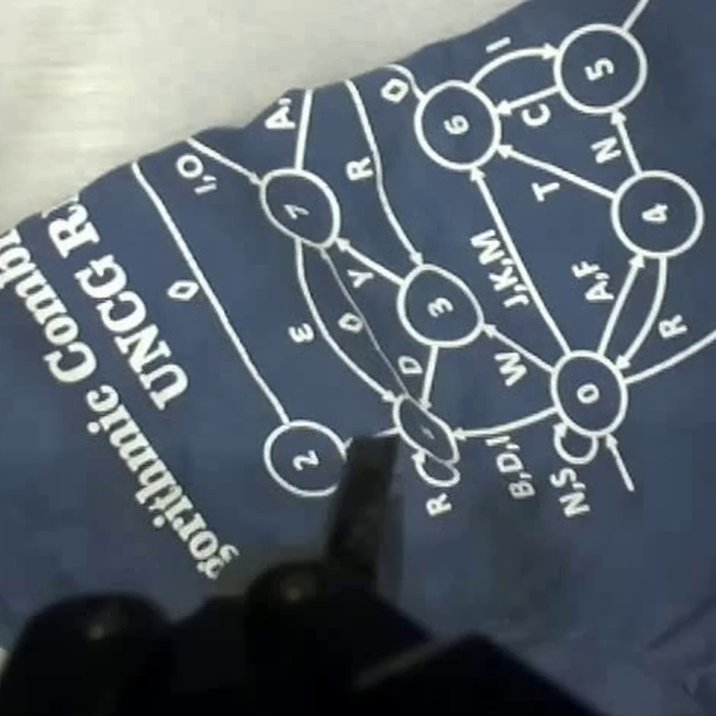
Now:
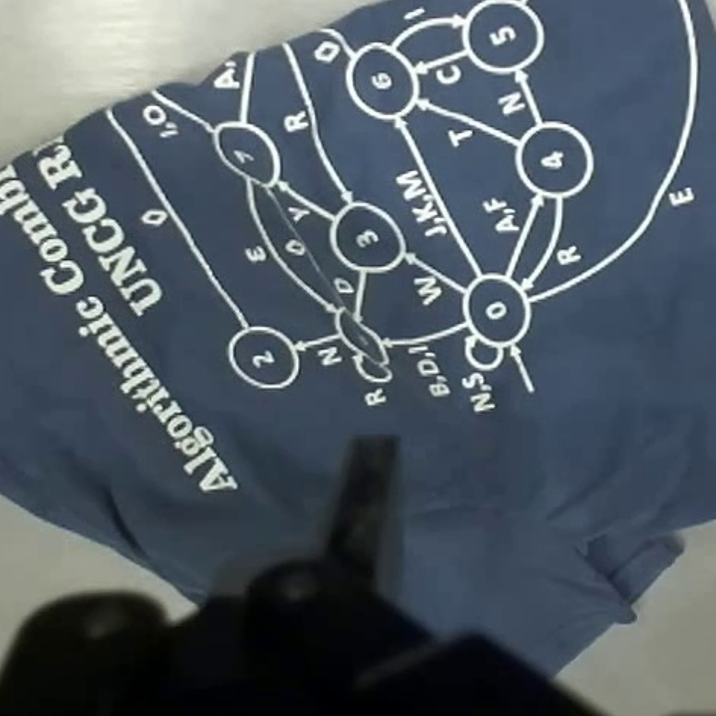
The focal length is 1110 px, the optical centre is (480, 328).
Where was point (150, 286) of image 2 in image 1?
[174, 374]
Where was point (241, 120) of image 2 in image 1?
[296, 166]
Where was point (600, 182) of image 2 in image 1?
[710, 239]
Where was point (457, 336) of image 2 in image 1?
[545, 424]
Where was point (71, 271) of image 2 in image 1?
[82, 355]
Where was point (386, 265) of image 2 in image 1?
[462, 339]
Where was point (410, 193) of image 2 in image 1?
[487, 256]
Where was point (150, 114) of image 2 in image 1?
[184, 165]
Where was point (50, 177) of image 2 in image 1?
[62, 243]
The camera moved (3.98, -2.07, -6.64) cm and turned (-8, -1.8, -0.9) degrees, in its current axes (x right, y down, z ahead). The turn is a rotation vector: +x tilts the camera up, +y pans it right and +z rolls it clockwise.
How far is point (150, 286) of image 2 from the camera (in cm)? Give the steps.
Match in image 1: (174, 374)
Lens distortion: small
Corrected for the turn = (174, 374) rotated by (8, 1.8, 0.9) degrees = (211, 214)
Parallax in y = 214 - 286 = -72 px
Pixels from centre = 214 - 328 = -114 px
Depth = (focal length * move down - pixels from centre * move ahead) / parallax = (1110 * (-2.07) - (-114) * (-6.64)) / (-72) = (-2297.7 - 756.96) / (-72) = -3054.66 / (-72) = 42.4 cm
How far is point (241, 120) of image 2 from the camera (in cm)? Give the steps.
Match in image 1: (296, 166)
Lens distortion: small
Corrected for the turn = (296, 166) rotated by (8, 1.8, 0.9) degrees = (330, 2)
Parallax in y = 2 - 120 = -118 px
Pixels from centre = 2 - 328 = -326 px
Depth = (focal length * move down - pixels from centre * move ahead) / parallax = (1110 * (-2.07) - (-326) * (-6.64)) / (-118) = (-2297.7 - 2164.64) / (-118) = -4462.34 / (-118) = 37.8 cm
